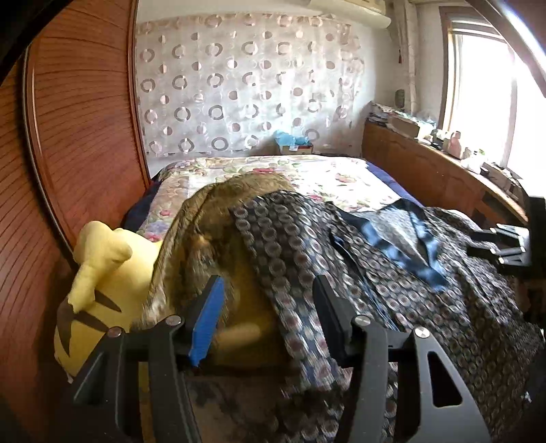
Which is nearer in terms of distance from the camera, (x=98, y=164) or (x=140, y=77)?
(x=98, y=164)

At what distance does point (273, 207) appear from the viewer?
0.776ft

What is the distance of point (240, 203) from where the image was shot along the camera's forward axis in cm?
25.4

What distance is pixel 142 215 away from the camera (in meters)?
0.70

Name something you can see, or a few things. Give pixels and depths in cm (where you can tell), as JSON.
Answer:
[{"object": "dark patterned garment", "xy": [427, 289], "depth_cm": 21.0}, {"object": "brown furry cushion", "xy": [218, 211], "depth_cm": 25.0}, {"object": "yellow plush toy", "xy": [102, 259], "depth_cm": 29.3}, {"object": "wooden wardrobe", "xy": [68, 135]}, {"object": "wooden headboard shelf", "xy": [427, 163], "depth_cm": 120.8}]

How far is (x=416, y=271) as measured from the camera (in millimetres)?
234

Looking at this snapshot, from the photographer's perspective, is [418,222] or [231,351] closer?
[231,351]

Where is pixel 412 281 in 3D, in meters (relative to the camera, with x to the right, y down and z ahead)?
(0.186, 0.068, 0.220)

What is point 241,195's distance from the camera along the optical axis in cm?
26.7

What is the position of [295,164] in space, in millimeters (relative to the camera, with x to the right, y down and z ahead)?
(167, -392, 1221)

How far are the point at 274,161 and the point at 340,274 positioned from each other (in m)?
1.13

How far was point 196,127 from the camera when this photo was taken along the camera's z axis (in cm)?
161.4

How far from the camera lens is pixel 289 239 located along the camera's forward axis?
19.5cm

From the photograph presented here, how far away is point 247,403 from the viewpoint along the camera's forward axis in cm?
12.2

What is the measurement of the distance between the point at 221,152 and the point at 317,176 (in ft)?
3.48

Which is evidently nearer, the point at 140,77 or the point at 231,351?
the point at 231,351

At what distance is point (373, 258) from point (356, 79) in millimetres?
2074

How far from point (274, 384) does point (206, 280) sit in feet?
0.34
